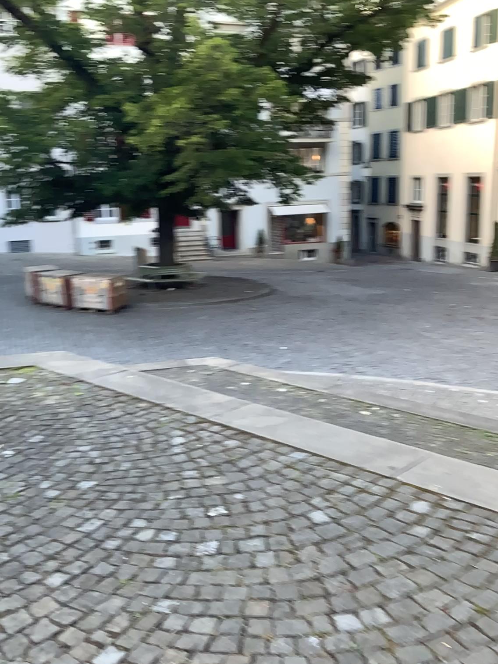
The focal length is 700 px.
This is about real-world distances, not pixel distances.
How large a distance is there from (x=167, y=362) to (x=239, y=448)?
169 centimetres

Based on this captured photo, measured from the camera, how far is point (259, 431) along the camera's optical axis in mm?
3470

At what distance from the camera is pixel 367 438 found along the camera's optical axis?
3.38 metres

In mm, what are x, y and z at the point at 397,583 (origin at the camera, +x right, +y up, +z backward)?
(467, -790, -2212)

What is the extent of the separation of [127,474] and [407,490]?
1203 mm

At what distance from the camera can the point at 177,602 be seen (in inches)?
85.1

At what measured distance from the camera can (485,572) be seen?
2.25 meters

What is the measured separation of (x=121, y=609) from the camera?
214 cm

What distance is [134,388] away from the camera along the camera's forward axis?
167 inches

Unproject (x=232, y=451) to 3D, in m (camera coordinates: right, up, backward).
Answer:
(-0.08, -0.56, -3.30)

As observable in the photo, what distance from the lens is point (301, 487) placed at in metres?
2.90

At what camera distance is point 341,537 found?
2.51 m

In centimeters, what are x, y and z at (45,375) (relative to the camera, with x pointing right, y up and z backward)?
(-135, -29, -464)

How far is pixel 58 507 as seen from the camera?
281cm
